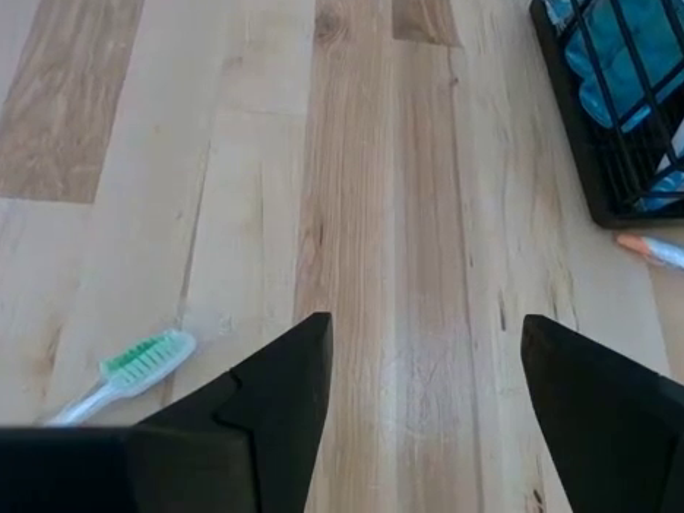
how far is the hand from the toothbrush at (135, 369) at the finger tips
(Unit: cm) 12.1 centimeters.
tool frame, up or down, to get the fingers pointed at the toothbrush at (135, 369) Down.
